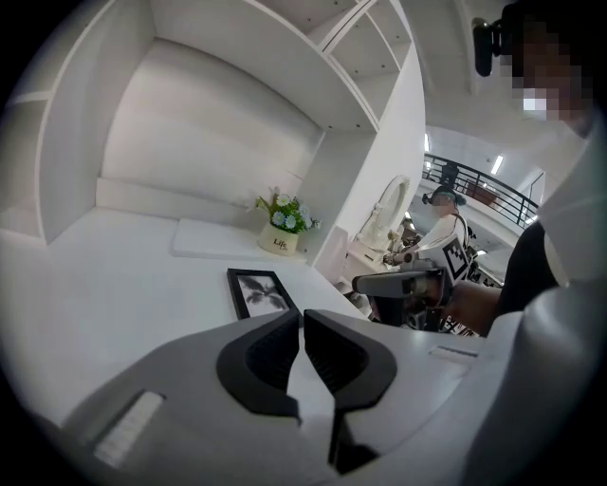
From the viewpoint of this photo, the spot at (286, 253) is forty-five centimetres away.
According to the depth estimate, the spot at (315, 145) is fifty-five centimetres from the camera.
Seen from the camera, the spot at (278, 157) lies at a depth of forty-nine centimetres.
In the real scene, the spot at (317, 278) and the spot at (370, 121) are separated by fifty-two centimetres, point to point.
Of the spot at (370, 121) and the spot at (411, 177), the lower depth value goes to the spot at (370, 121).
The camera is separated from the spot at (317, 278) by forty-five centimetres.
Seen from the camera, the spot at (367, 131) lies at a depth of thirty-nine centimetres.
